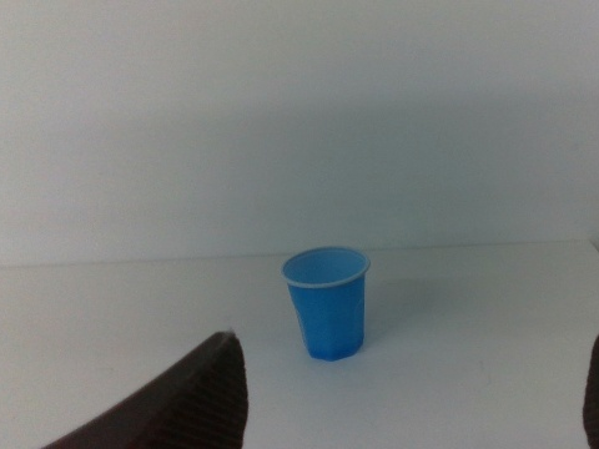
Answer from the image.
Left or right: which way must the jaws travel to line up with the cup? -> left
